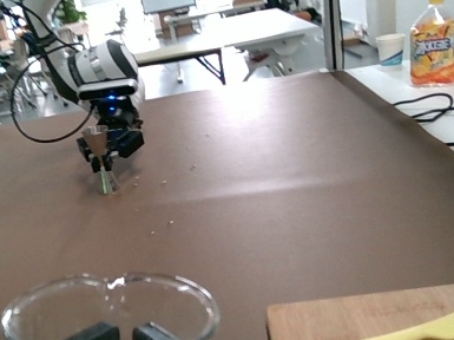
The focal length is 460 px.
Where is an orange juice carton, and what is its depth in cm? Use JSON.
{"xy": [434, 25], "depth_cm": 101.2}
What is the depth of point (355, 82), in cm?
119.8
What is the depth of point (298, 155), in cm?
82.1
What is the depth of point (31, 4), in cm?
87.9
